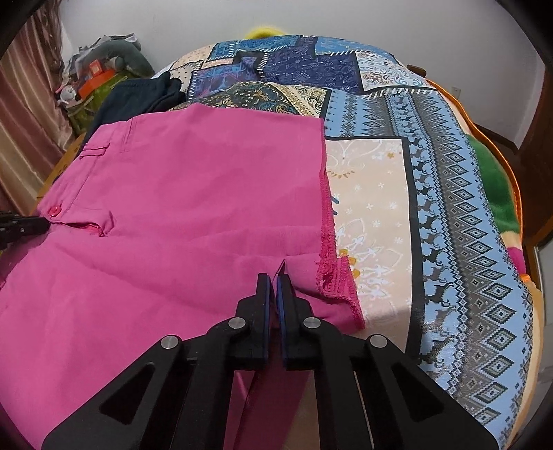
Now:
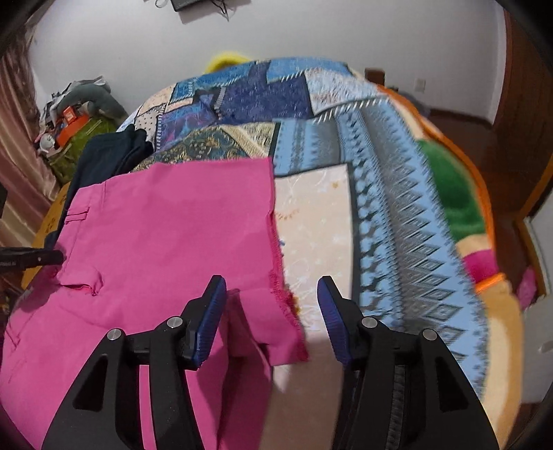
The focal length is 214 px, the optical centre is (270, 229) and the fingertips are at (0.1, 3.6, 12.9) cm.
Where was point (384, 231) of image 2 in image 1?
[439, 207]
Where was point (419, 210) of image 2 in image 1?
[469, 196]
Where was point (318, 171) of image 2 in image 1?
[373, 140]
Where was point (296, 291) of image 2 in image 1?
[353, 252]
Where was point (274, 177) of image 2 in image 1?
[325, 138]
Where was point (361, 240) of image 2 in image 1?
[418, 211]
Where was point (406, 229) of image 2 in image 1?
[458, 210]
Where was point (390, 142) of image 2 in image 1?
[441, 130]
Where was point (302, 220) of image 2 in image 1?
[357, 182]
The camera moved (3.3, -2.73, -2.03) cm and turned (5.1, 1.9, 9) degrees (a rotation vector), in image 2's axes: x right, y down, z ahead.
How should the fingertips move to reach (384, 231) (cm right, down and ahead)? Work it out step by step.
Match in image 1: (439, 207)
Lens distortion: too large to triangulate
Depth by eye ≈ 15.6 cm
Right of the camera ≈ 9.3 cm
Down from the camera ≈ 0.2 cm
From the fingertips = (right, down, depth) - fingertips = (9.3, 0.2, 15.6) - (0.1, 3.6, 12.9) = (9.2, -3.4, 2.7) cm
If I closed now, would that point be between the fingertips? no
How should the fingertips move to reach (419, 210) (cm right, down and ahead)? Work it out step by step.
Match in image 1: (469, 196)
Lens distortion: too large to triangulate
Depth by eye ≈ 15.2 cm
Right of the camera ≈ 13.0 cm
Down from the camera ≈ -1.6 cm
From the fingertips = (right, down, depth) - fingertips = (13.0, -1.6, 15.2) - (0.1, 3.6, 12.9) = (12.9, -5.2, 2.3) cm
If I closed now, would that point be between the fingertips? no
